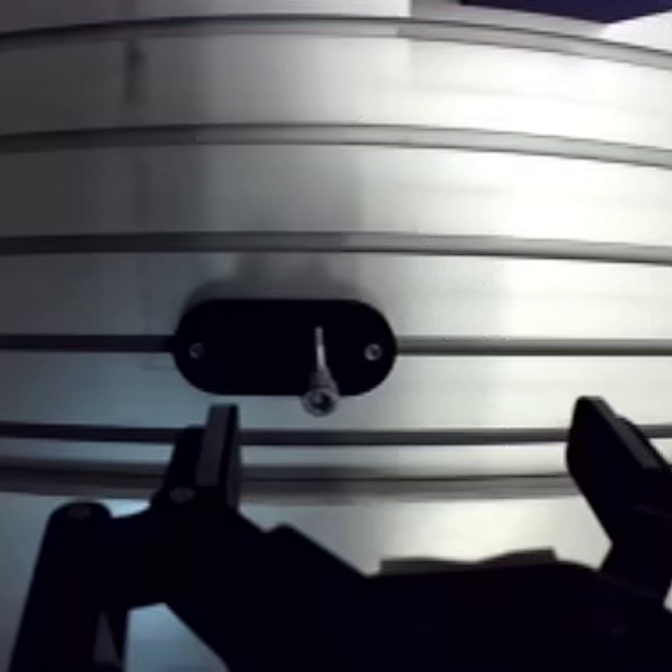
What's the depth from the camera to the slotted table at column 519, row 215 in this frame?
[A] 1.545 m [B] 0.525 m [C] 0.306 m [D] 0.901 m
C
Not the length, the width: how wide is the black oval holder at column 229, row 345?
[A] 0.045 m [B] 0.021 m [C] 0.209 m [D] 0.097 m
A
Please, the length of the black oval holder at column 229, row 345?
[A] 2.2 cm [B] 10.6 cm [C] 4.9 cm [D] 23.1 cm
B
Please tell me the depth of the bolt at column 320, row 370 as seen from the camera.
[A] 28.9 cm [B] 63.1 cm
A
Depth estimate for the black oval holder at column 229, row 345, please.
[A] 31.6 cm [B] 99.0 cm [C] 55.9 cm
A
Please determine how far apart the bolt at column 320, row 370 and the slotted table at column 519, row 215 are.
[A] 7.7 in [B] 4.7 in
B
